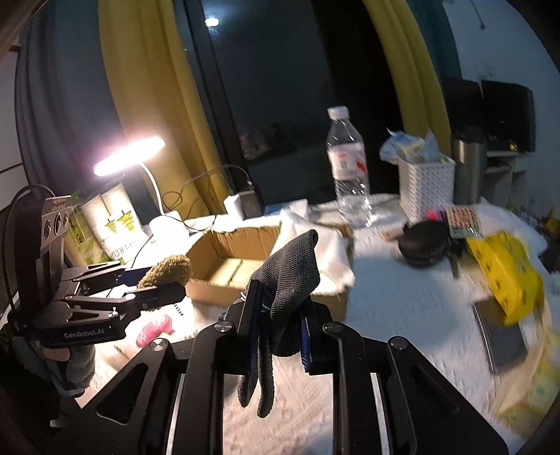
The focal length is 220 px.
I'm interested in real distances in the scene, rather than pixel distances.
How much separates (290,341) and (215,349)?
52 mm

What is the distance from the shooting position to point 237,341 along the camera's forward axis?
0.247ft

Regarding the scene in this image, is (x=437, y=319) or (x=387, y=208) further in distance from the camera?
(x=387, y=208)

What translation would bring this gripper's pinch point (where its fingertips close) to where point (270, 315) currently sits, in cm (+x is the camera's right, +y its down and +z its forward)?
(-0.4, 0.7, -2.6)

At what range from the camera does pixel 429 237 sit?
24.8 cm

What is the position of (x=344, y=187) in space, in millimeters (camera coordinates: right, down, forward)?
(119, -72, 360)

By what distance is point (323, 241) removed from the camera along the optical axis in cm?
27.5

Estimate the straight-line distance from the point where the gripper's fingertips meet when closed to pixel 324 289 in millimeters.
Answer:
112

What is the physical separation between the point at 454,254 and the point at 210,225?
554 mm

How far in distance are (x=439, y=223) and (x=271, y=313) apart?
292 millimetres

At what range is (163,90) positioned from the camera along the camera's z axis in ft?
1.674

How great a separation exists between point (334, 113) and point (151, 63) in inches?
23.81

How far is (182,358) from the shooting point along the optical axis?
65mm

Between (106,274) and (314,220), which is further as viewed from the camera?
(314,220)

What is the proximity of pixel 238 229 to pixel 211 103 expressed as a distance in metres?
0.627

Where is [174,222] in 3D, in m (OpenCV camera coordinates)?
(-0.265, -0.016, 0.515)

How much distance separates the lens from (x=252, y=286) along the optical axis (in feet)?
0.366

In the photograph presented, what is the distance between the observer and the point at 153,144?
1.108ft

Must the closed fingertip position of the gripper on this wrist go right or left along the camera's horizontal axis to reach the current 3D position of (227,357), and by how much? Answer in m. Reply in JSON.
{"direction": "left", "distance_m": 0.020}

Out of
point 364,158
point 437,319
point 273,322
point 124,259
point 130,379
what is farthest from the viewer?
point 124,259

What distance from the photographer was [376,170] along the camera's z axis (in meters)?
0.872

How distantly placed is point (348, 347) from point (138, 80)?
2.478 ft

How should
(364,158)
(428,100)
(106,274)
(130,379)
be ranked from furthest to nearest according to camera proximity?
(428,100) > (364,158) > (106,274) > (130,379)

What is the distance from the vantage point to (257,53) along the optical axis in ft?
2.095

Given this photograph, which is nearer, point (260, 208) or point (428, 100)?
point (260, 208)

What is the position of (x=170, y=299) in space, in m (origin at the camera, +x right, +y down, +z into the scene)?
(-0.087, 0.057, 0.155)

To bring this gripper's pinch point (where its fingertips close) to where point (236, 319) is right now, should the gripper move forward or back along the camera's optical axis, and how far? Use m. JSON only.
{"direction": "back", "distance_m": 0.041}
